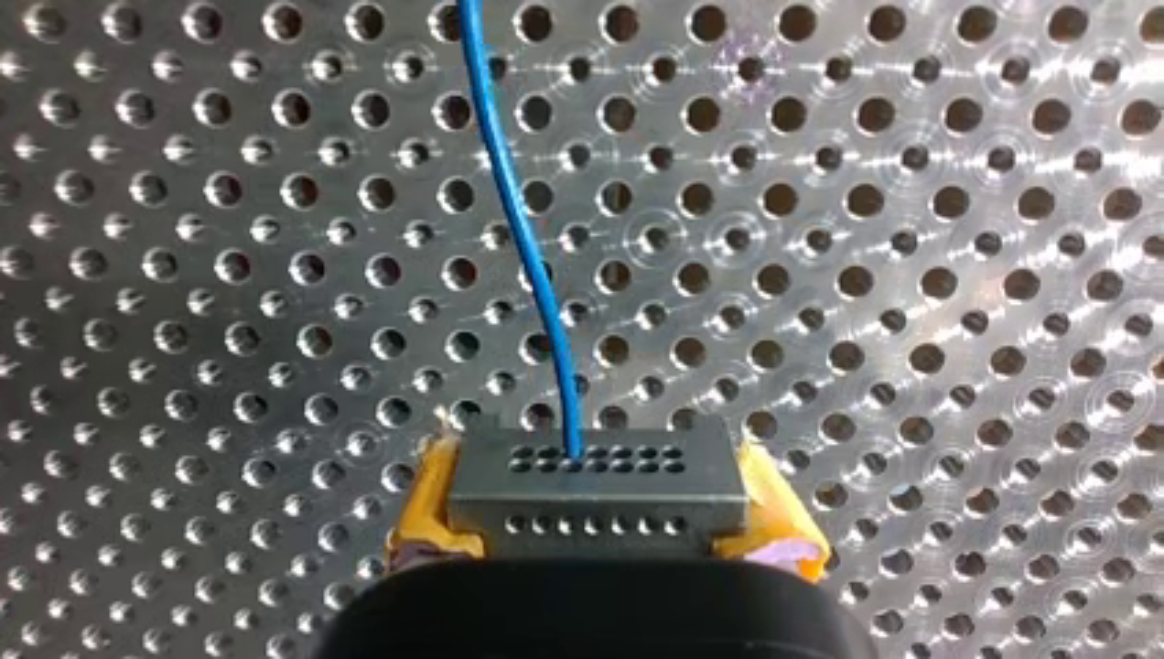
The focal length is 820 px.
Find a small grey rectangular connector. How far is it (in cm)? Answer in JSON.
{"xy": [643, 501], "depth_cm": 11.2}
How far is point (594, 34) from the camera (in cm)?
19.4
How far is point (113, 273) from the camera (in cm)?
22.2
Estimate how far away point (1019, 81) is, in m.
0.19
